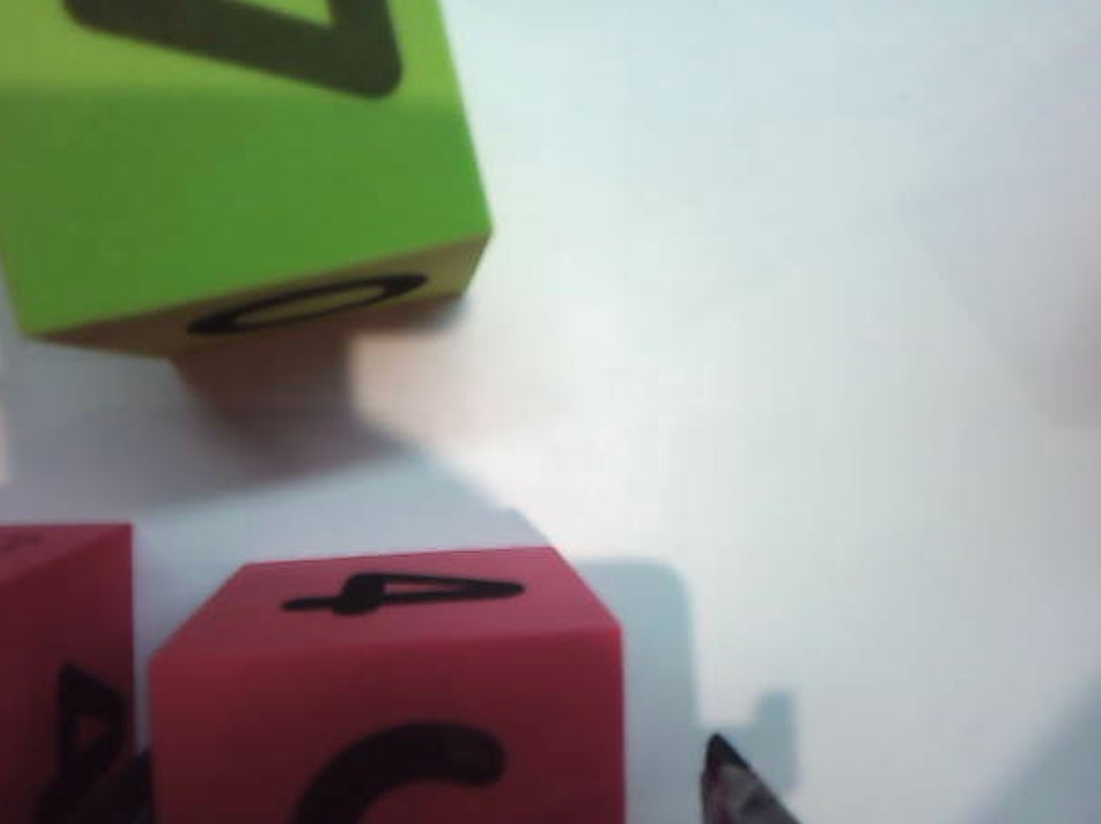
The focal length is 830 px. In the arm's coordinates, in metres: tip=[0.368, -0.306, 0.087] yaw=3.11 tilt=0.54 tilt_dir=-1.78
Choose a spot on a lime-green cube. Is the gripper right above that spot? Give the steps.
Lime-green cube: at (213, 161)
Where the gripper would land: (444, 765)
Offset right in the image ≈ -0.026 m
Offset up in the image ≈ 0.064 m
Image right, in the arm's axes = (cos(yaw), sin(yaw)) = (cos(3.11), sin(3.11)) = (-1.000, 0.032)
Image up, in the arm's axes = (-sin(yaw), cos(yaw)) = (-0.032, -1.000)
Move = offset right × image right + offset up × image up = -0.026 × (-1.000, 0.032) + 0.064 × (-0.032, -1.000) = (0.024, -0.065) m
Target = tip + move = (0.368, -0.306) + (0.024, -0.065) = (0.392, -0.371) m
Distance to move = √(0.024² + (-0.065)²) = 0.069 m
Lined up (within 0.02 m)? 0.069 ≥ 0.02, so no
